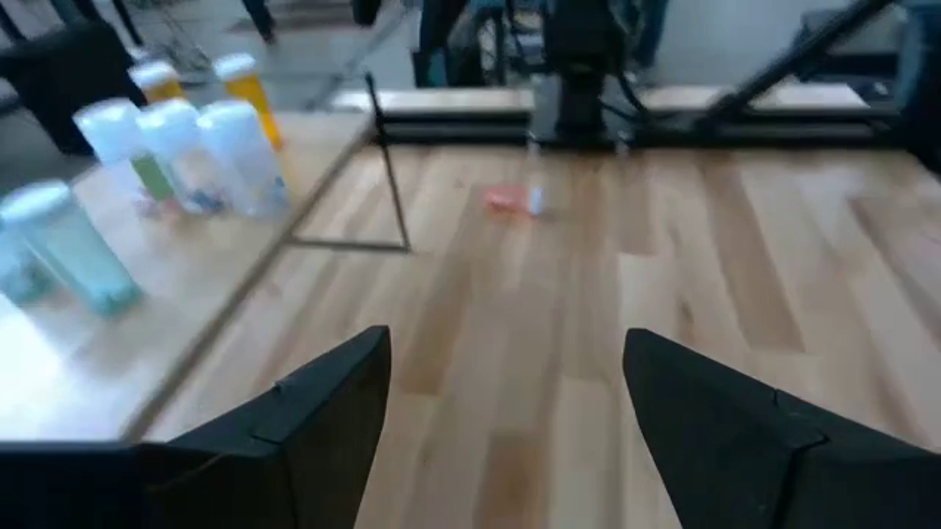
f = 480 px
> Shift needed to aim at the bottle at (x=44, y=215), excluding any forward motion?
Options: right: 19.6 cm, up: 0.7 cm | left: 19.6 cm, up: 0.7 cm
left: 19.6 cm, up: 0.7 cm
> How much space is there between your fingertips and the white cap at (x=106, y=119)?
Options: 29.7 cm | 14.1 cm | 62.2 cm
29.7 cm
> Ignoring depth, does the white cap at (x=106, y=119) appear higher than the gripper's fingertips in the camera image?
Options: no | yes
yes
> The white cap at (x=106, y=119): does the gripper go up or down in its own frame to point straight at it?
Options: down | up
up
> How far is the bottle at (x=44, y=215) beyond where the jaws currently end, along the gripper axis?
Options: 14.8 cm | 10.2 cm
10.2 cm
